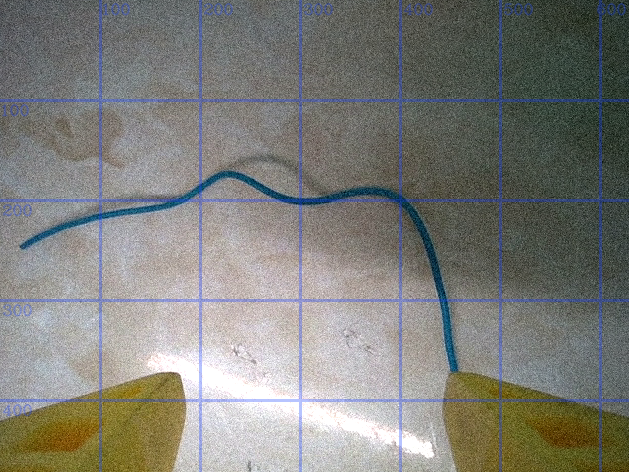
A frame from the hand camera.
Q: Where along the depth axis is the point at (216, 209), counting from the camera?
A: 18.2 cm
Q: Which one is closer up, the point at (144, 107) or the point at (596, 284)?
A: The point at (596, 284)
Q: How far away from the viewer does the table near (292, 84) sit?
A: 17.4 cm
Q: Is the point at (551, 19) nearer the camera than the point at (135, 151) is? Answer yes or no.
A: Yes
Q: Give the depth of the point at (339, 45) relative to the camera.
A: 16.9 cm
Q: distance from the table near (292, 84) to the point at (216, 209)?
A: 6.4 cm
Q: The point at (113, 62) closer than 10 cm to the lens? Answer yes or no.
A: No
